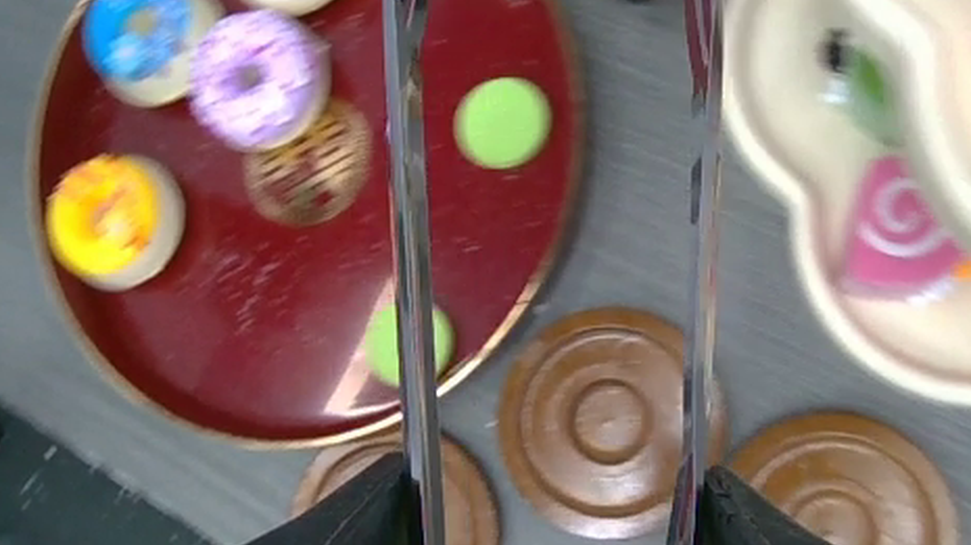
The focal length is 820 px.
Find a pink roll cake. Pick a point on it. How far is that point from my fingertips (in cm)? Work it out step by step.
Where the fingertips would meet: at (553, 476), depth ≈ 14.9 cm
Pink roll cake: at (262, 65), depth ≈ 40.4 cm
Ahead = object depth - fingertip depth = 40.4 - 14.9 = 25.5 cm
Right of the fingertips ≈ -15.0 cm
Down from the fingertips ≈ -17.3 cm
Distance = √(ahead² + right² + down²) = √(25.5² + (-15.0)² + (-17.3)²) = 34.3 cm
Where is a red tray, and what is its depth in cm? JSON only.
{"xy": [239, 341], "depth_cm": 43.2}
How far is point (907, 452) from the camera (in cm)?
35.9
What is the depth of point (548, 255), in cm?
37.7
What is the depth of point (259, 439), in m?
0.404
